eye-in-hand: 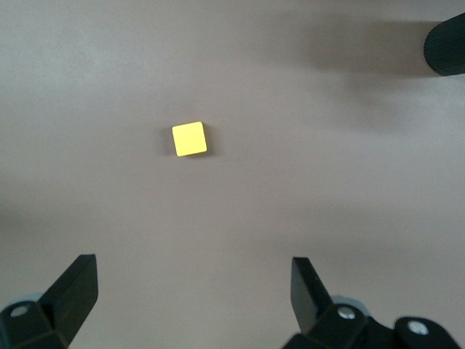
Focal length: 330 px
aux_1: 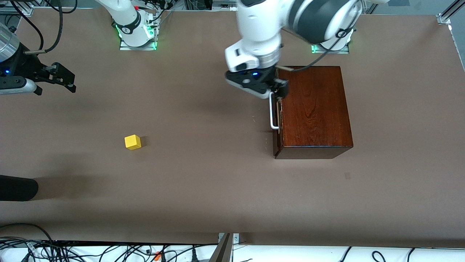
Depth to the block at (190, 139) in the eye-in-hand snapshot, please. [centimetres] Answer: 54.6
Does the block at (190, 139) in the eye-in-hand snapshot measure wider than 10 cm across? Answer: no
